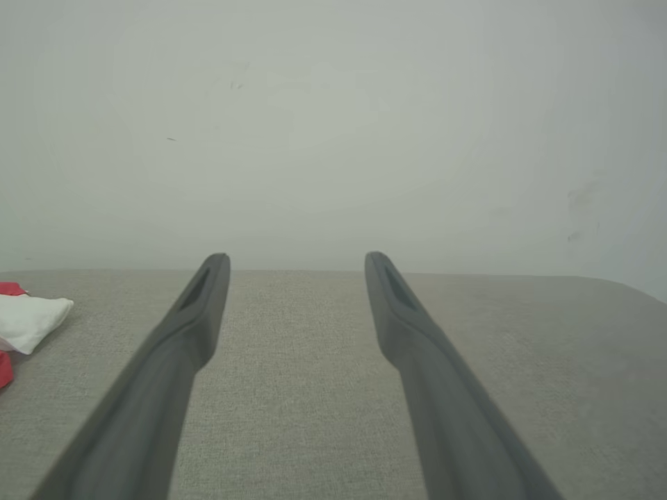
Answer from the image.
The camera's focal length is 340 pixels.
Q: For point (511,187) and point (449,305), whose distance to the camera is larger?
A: Point (511,187)
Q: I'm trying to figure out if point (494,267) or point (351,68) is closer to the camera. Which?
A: Point (351,68)
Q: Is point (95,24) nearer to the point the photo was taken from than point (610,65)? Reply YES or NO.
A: YES
